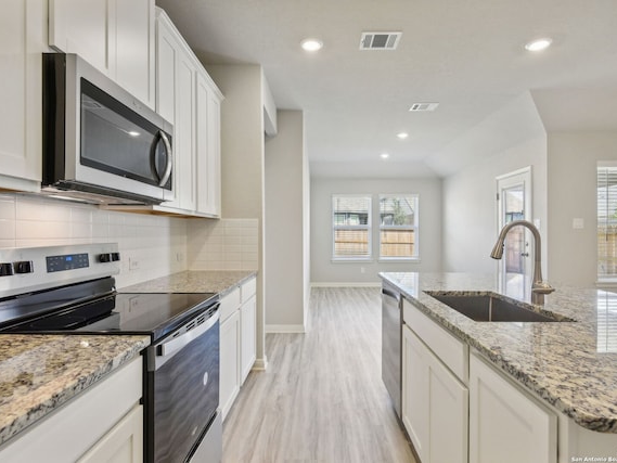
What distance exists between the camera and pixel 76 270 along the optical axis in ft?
5.04

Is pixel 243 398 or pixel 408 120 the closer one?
pixel 243 398

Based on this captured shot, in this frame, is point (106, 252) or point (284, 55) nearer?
point (106, 252)

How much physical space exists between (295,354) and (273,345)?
0.34m

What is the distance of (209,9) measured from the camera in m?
2.29

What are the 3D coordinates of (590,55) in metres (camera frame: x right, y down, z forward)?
(2.35, -1.46, 2.88)

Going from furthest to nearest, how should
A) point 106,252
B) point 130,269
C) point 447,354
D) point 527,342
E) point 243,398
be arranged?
point 243,398, point 130,269, point 106,252, point 447,354, point 527,342

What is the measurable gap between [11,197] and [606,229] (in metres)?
5.70

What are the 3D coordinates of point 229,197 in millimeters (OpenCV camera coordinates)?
(-681, -290, 3074)

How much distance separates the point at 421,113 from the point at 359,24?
223cm

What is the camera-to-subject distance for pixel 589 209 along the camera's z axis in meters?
4.15

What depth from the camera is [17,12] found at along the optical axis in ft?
3.35

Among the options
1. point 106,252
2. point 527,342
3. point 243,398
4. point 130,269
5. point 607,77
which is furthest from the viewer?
point 607,77

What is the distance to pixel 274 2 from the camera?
222 centimetres

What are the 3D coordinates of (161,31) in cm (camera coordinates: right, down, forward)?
(-78, -106, 190)

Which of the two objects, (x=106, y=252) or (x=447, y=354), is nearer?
(x=447, y=354)

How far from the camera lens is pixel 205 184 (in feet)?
8.66

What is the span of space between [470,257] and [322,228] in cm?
309

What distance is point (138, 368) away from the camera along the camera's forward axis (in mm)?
1089

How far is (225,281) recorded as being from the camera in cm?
236

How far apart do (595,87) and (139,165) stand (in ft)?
14.3

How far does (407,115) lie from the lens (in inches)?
176

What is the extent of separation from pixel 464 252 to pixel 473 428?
5966 mm
